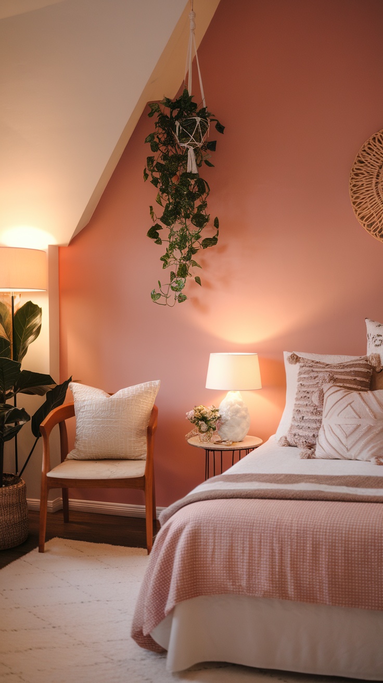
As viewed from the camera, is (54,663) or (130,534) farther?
(130,534)

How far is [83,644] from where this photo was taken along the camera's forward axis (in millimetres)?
2141

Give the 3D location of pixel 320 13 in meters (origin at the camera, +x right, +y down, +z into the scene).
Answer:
(0.75, -1.91, 3.25)

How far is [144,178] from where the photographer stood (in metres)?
3.49

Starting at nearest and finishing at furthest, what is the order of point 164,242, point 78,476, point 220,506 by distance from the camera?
point 220,506
point 78,476
point 164,242

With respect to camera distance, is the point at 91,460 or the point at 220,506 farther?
the point at 91,460

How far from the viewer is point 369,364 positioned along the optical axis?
2869 millimetres

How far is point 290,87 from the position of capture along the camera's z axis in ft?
10.9

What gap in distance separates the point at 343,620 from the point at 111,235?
2.74 m

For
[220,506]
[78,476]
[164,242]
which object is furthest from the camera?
[164,242]

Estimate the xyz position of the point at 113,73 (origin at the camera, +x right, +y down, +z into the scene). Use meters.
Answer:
(-0.46, -1.56, 3.24)

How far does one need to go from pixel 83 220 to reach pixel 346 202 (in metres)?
1.69

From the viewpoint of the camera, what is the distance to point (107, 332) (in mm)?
3764

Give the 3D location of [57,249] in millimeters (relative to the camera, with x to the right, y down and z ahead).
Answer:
(-926, -635, 3848)

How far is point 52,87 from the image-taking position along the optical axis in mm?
3289

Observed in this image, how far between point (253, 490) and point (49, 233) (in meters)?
2.44

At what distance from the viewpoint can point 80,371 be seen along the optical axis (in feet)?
12.6

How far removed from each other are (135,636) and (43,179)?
2710 millimetres

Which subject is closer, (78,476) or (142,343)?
(78,476)

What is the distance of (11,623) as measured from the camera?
2.31 metres

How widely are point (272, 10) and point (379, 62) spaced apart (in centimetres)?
73

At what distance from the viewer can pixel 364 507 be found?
6.12ft

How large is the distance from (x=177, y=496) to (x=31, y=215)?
208 cm
